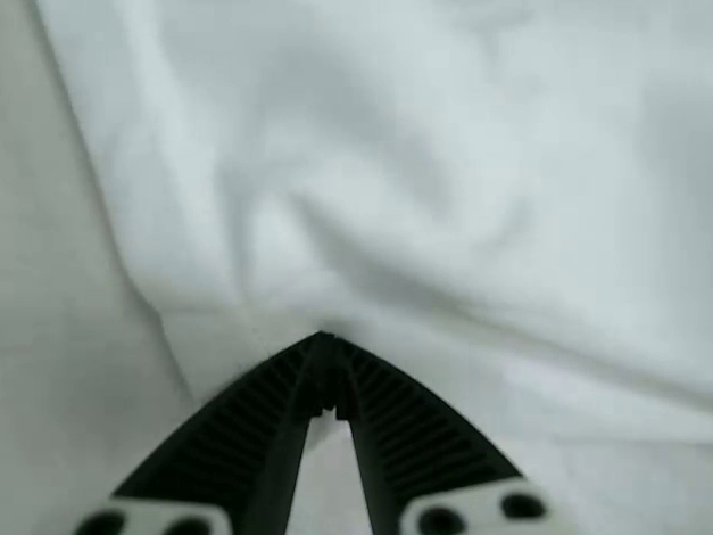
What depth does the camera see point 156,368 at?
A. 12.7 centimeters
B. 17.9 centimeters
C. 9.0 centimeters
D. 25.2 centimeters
A
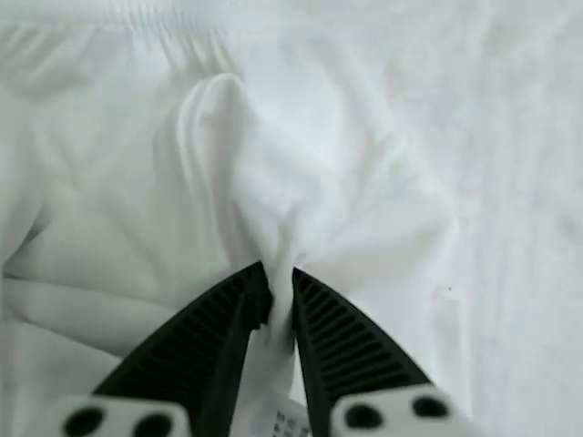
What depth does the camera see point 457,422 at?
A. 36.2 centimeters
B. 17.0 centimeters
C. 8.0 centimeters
C
